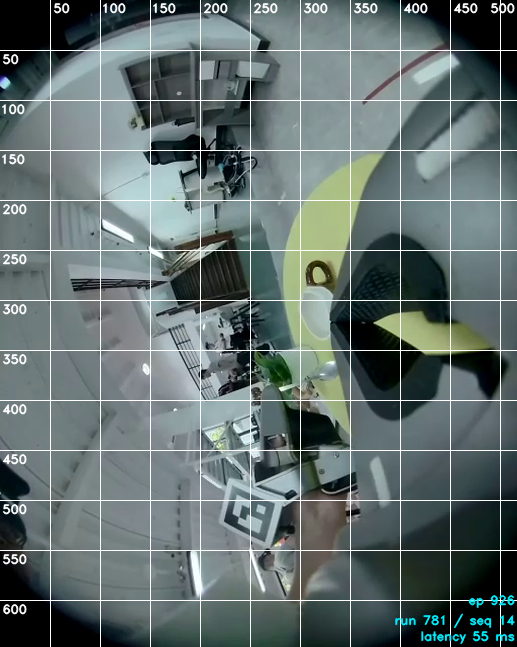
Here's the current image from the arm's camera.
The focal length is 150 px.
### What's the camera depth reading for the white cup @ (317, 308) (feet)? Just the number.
0.8

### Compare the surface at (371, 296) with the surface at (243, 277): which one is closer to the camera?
surface at (371, 296)

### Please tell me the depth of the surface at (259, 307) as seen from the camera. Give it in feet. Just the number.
10.0

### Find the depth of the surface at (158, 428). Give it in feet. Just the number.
4.8

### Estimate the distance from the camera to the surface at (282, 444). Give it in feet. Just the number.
0.5

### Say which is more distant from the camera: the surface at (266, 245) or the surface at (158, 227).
surface at (158, 227)

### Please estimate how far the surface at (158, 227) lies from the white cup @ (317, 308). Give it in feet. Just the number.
13.7

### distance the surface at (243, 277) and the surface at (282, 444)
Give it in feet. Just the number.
10.8

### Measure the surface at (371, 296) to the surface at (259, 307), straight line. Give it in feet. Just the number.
9.8

